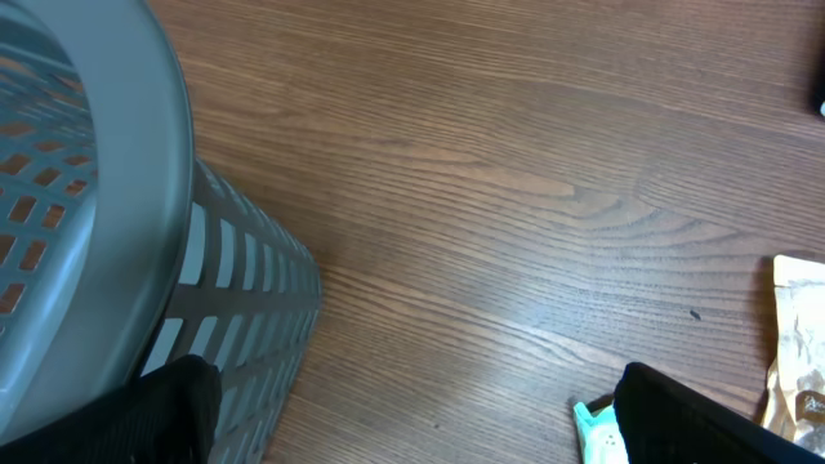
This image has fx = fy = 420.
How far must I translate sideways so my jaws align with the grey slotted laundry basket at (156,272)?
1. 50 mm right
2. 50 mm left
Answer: 2.
